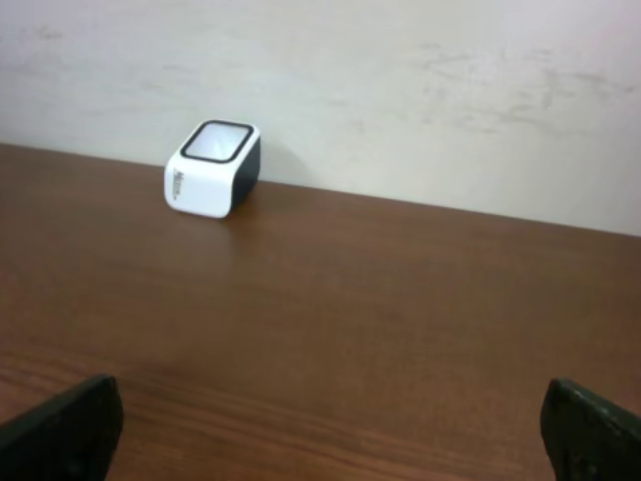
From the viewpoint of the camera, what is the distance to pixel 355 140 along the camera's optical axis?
0.604 meters

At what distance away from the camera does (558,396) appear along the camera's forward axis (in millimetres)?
87

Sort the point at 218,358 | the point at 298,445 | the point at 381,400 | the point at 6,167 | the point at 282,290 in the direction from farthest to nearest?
the point at 6,167
the point at 282,290
the point at 218,358
the point at 381,400
the point at 298,445

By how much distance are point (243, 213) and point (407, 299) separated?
24.8cm

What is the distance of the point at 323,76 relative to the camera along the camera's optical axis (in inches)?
22.56

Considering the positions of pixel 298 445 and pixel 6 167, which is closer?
pixel 298 445

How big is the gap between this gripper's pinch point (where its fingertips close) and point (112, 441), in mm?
47

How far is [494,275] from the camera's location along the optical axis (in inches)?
18.56

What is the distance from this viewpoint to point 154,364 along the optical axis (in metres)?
0.329

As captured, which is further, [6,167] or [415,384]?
[6,167]

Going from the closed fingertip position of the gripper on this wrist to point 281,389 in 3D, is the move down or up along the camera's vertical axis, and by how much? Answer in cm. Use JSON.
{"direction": "down", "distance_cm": 7.4}

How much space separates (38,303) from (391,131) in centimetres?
45.0

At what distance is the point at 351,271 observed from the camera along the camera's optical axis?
458 millimetres

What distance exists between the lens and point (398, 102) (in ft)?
1.861

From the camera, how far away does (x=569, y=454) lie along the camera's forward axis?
83 mm

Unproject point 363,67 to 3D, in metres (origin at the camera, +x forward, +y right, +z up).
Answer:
(0.557, 0.057, 0.224)

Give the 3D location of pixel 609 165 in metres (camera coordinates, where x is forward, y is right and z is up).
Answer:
(0.547, 0.374, 0.098)

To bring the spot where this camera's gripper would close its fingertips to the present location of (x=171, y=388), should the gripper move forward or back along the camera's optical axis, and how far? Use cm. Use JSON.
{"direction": "forward", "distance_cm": 21.6}

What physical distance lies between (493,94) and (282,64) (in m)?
0.276

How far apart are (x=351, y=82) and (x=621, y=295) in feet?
1.327

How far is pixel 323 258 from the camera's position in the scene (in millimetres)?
478

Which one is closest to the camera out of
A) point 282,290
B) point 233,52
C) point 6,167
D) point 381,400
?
point 381,400

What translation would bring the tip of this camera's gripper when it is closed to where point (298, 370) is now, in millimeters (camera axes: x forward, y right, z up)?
(238, -19, -65)

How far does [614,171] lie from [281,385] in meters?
0.511

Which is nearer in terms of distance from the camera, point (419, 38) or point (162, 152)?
point (419, 38)

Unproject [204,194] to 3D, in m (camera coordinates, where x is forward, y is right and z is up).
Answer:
(0.528, -0.139, 0.056)

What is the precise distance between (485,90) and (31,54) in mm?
652
